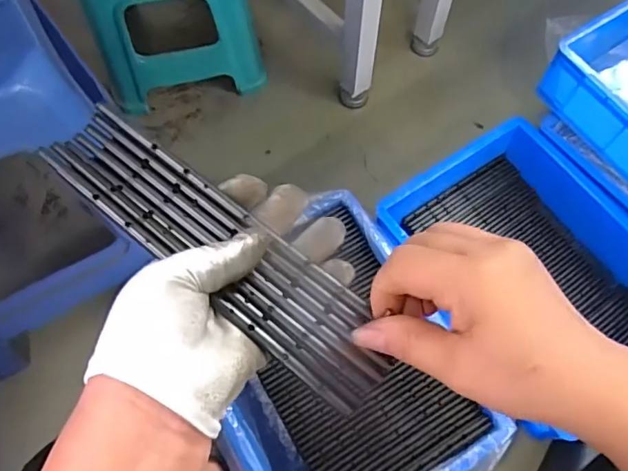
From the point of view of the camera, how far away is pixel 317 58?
1.048m

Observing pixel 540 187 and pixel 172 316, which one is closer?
pixel 172 316

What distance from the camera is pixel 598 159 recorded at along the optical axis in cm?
83.1

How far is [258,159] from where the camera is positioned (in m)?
0.973

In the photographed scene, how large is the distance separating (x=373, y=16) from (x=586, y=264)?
1.768ft

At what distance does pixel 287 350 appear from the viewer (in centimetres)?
28.7

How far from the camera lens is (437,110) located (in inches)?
41.75

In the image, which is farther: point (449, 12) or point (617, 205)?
point (449, 12)

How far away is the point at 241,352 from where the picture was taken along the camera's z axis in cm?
27.5

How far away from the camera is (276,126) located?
0.994 meters

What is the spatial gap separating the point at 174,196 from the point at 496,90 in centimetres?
83.4

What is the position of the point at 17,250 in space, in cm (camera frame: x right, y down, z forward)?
(-45.8, 2.3, 83.9)

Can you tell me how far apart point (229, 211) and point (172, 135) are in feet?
2.216

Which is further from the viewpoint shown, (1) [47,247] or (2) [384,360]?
(1) [47,247]

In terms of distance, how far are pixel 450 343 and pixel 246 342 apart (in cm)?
10.6

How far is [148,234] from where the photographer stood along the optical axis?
296 millimetres

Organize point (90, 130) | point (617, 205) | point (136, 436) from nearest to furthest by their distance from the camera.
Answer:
1. point (136, 436)
2. point (90, 130)
3. point (617, 205)

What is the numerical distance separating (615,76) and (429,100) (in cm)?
33.6

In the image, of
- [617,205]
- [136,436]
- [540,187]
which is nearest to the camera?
[136,436]

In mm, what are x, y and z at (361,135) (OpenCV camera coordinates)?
(89, -186, 979)

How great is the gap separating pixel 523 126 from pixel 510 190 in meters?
0.110

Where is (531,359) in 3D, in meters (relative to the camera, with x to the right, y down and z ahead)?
(0.095, 0.054, 0.226)

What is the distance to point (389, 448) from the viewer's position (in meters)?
0.655
